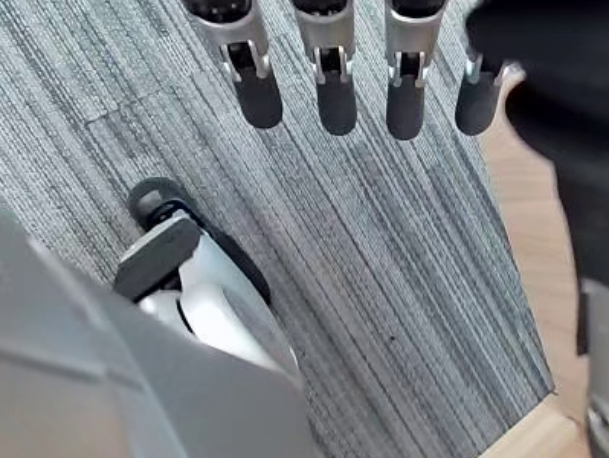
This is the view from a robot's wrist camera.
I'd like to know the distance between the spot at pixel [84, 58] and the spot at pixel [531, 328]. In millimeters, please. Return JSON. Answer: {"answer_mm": 623}
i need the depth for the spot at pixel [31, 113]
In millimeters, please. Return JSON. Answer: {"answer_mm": 513}
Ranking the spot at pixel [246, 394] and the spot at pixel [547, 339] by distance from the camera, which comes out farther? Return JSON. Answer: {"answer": "spot at pixel [547, 339]"}
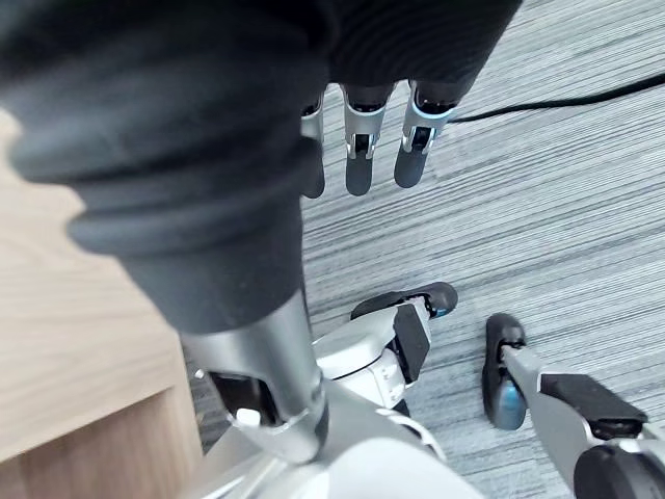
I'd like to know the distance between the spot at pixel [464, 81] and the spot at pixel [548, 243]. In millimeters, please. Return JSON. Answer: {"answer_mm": 569}
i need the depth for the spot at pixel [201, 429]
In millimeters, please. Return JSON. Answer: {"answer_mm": 629}
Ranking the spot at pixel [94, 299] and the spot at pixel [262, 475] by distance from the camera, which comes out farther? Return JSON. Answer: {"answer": "spot at pixel [94, 299]"}
